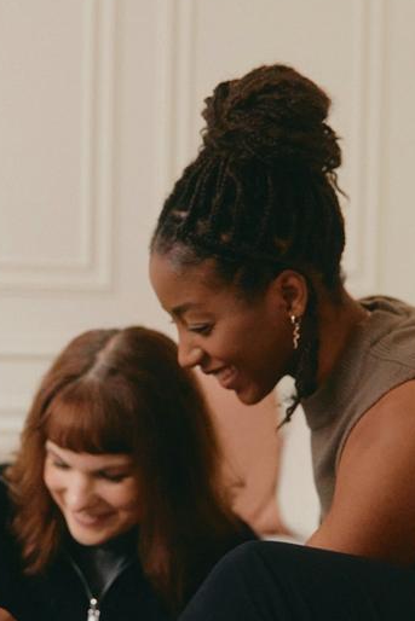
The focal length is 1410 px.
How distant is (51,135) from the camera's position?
2.93 meters

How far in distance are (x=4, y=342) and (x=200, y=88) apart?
2.27 feet

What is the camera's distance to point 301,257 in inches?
60.9

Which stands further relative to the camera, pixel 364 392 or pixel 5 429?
pixel 5 429

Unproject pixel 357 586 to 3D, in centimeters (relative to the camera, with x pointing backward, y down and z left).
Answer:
(-130, 26, -14)

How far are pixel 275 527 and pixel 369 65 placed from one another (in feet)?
3.93

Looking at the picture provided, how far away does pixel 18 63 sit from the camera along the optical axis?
9.51 ft

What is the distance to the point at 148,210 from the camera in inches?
118

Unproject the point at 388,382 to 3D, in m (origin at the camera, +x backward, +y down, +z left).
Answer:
(-1.47, 0.08, -0.19)

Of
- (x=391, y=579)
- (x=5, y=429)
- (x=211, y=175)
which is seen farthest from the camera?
(x=5, y=429)

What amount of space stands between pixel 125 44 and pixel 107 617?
1598 millimetres

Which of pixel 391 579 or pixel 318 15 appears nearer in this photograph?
pixel 391 579

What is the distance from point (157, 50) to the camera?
3.01 m

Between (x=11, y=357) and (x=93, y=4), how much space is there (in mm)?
754

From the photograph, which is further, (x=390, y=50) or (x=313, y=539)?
(x=390, y=50)

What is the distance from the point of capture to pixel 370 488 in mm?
1410

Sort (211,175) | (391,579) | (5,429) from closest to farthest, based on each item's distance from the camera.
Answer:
(391,579), (211,175), (5,429)

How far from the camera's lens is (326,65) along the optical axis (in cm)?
315

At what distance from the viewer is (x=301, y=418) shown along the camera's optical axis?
255 centimetres

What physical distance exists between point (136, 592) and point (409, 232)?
1.70 meters

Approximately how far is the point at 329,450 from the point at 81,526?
1.11 ft

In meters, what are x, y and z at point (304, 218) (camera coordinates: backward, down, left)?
(-1.55, -0.10, -0.10)

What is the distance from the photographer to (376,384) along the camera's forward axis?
1482 mm
